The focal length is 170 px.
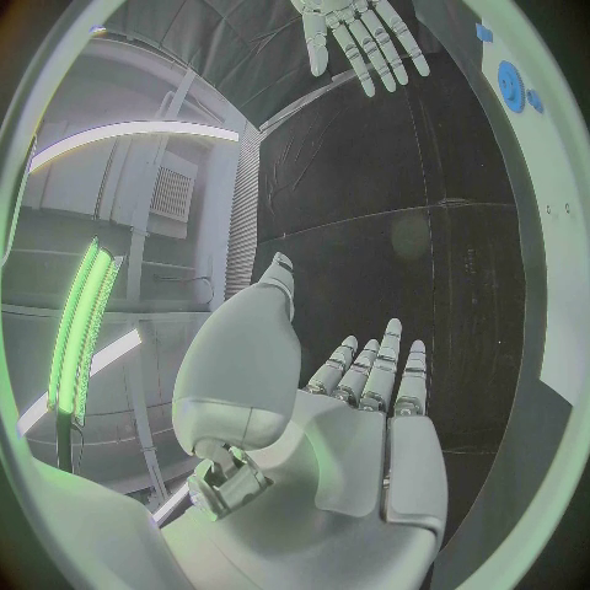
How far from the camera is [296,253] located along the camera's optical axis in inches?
34.88

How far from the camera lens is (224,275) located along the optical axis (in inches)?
60.39

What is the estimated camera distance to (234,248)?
1.398 meters

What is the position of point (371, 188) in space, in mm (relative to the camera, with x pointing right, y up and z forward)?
(316, 372, 616)

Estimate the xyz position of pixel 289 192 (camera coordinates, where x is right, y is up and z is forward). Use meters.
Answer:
(-0.052, 0.503, 0.924)

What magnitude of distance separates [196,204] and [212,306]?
1.202 m

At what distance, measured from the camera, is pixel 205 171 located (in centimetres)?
186.6

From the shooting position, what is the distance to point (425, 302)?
1.605ft

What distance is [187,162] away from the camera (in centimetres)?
164.3

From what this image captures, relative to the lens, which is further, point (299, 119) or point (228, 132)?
point (228, 132)

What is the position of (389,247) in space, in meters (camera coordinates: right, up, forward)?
(0.355, 0.154, 0.582)

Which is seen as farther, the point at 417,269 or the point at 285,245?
the point at 285,245

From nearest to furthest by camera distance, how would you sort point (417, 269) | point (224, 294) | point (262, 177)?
point (417, 269) < point (262, 177) < point (224, 294)

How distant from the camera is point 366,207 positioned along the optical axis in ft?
2.082

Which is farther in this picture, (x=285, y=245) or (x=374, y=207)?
(x=285, y=245)

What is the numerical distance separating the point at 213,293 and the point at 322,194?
1438 millimetres

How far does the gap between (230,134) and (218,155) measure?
553mm

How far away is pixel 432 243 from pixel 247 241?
1191mm

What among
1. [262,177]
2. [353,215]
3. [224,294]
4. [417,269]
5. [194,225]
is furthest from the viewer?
[194,225]

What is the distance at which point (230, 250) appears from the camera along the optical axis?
1446mm

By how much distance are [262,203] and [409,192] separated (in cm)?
92.6

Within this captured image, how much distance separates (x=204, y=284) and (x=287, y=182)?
4.472ft

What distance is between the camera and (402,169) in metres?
0.522
